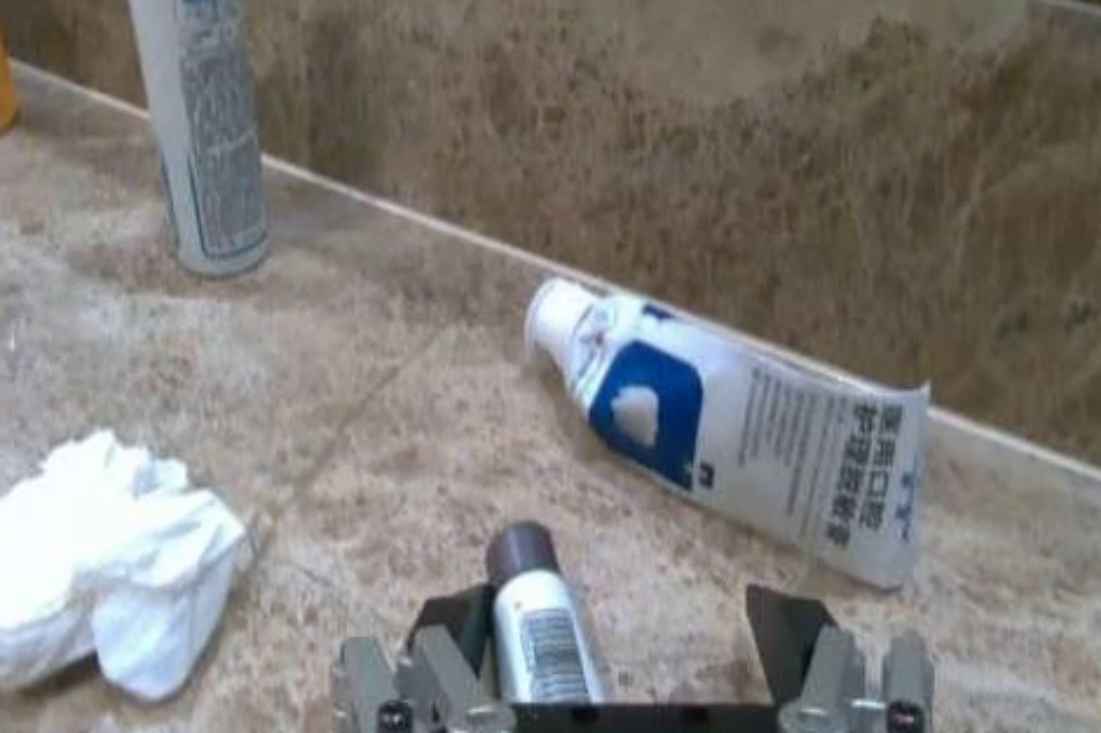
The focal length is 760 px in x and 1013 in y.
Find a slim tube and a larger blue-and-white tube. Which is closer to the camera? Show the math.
Slim tube: pixel (537, 624), depth: about 19.1 cm
Larger blue-and-white tube: pixel (729, 427), depth: about 23.9 cm
Compare the depths: 19.1 < 23.9
Closer: slim tube
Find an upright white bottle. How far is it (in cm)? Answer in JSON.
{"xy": [197, 52], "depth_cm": 28.1}
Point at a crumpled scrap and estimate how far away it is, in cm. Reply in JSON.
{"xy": [87, 565], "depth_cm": 19.6}
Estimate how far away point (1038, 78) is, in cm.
24.6
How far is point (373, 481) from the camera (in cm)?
25.3
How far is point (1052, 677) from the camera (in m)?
0.227
